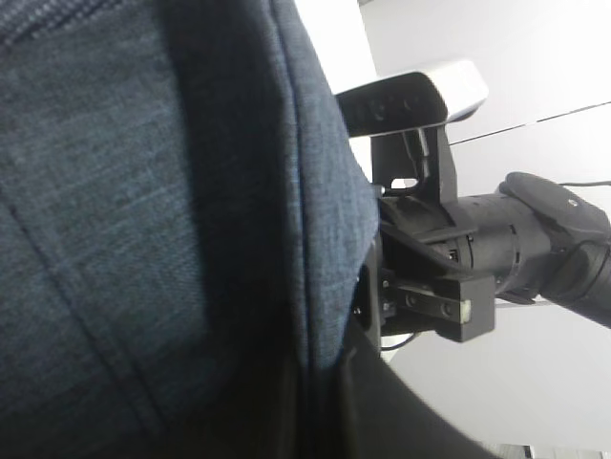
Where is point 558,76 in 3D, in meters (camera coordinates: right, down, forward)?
(0.484, -0.261, 0.905)

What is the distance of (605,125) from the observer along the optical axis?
2.897ft

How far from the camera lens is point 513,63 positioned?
0.94 metres

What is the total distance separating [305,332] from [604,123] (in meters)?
0.99

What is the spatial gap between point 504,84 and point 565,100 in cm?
11.6

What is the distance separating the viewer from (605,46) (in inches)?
33.78

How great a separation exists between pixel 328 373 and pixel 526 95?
987 millimetres

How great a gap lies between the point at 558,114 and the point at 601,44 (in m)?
0.14

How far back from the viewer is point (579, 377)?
1001mm

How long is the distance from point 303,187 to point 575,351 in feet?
3.64

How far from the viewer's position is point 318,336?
9.0cm

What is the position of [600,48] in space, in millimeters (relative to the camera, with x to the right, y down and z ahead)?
(539, -302, 863)

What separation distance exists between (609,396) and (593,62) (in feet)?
2.21

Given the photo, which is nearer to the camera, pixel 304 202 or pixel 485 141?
pixel 304 202

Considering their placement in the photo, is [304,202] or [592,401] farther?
[592,401]

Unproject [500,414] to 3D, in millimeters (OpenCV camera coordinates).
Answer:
(452, 464, 1097)

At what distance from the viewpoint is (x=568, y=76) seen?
0.90m

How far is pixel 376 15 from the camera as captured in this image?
3.418 ft

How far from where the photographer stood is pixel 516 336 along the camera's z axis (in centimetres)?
104.6

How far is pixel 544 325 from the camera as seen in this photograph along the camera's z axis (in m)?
1.01
